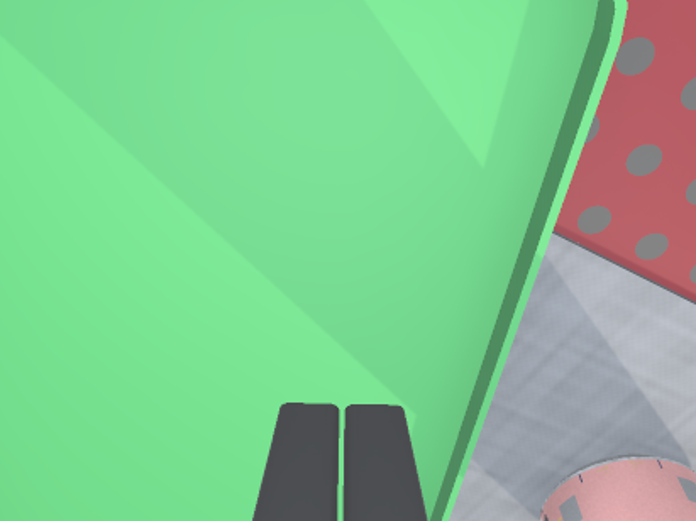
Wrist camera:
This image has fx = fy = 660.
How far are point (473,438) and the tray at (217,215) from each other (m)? 0.095 metres
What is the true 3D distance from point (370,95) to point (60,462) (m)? 0.151 metres
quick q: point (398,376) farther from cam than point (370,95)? yep
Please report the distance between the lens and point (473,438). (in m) 0.186 metres
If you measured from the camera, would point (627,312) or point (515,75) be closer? point (515,75)
